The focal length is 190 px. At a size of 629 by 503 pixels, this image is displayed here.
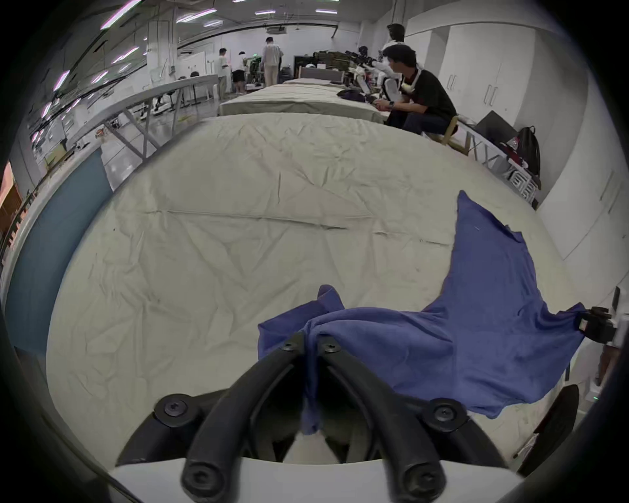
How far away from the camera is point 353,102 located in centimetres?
107.5

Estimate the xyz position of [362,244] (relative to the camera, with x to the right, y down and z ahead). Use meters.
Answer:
(0.069, -0.012, 0.263)

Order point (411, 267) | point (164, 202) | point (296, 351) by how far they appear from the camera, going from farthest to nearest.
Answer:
point (164, 202) > point (411, 267) > point (296, 351)

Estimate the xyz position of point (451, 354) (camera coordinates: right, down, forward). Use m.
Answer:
(0.165, 0.123, 0.162)

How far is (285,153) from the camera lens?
403 mm

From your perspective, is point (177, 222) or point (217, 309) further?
point (177, 222)

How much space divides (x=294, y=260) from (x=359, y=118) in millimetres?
1233

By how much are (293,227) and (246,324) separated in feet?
0.49

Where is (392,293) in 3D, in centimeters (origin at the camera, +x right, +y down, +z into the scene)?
(10.0, 5.3, 22.3)

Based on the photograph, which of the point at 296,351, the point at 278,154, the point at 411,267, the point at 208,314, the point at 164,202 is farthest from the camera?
the point at 278,154

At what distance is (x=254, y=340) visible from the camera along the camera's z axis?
0.18 meters

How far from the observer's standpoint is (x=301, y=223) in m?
0.28

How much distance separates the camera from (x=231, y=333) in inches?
6.94

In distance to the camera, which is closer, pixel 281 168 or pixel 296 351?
pixel 296 351

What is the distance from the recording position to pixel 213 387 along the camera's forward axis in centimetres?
14.0

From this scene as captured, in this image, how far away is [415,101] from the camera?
0.98 metres

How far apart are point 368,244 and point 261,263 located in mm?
152

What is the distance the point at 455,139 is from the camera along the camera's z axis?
110.8cm

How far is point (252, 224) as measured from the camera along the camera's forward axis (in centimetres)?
26.4

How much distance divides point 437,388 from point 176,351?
0.969 feet

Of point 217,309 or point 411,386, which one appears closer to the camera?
point 411,386

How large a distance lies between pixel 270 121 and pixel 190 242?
572 millimetres

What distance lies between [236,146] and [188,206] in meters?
0.25
